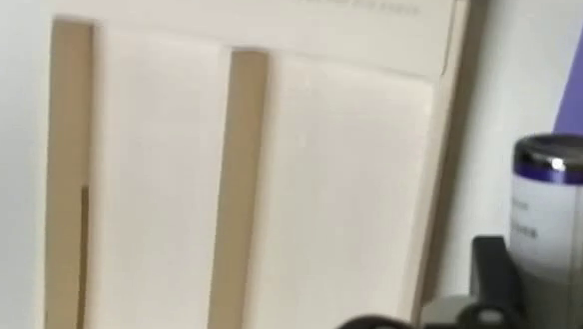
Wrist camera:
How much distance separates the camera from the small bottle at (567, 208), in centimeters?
14.4 centimeters
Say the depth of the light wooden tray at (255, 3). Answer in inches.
11.8 inches
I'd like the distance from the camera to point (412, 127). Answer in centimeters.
30.7 centimeters
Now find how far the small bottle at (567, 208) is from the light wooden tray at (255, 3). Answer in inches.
7.3 inches
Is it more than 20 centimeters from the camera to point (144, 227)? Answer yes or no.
Yes
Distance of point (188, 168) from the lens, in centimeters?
35.9 centimeters
